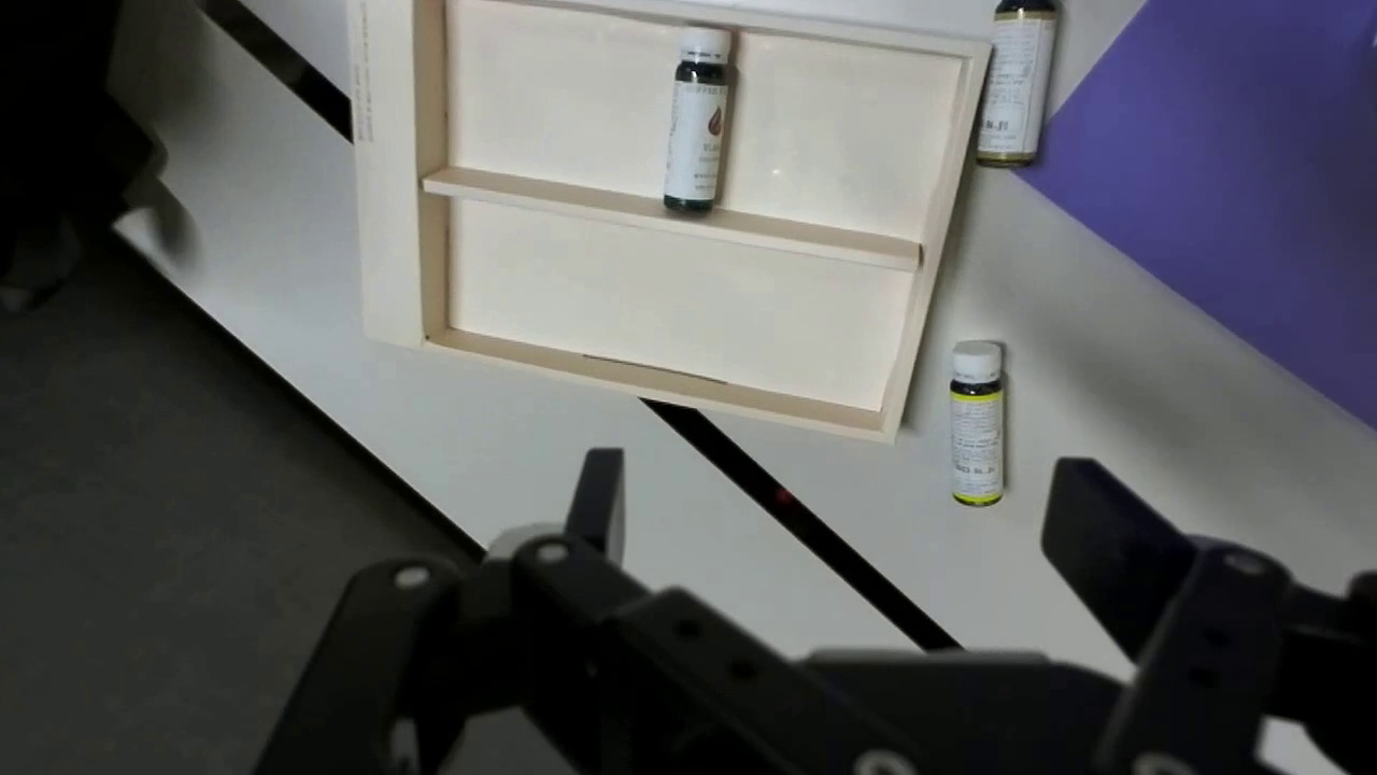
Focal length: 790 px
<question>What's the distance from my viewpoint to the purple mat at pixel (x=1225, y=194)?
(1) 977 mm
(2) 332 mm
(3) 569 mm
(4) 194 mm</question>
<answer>2</answer>
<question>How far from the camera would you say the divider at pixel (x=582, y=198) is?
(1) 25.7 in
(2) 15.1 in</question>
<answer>2</answer>
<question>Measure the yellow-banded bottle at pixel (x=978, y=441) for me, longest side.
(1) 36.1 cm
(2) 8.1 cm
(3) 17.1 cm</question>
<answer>2</answer>
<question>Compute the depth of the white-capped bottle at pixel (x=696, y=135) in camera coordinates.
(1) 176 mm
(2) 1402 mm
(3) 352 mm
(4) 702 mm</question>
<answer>3</answer>
